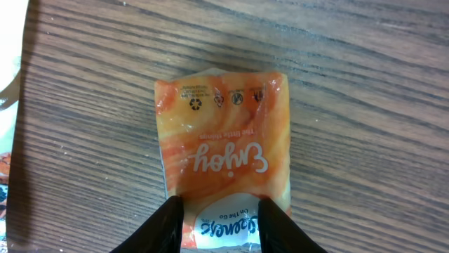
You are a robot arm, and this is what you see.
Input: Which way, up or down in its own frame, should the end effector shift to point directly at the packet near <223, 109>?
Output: up
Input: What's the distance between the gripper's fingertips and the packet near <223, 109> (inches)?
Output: 1.6
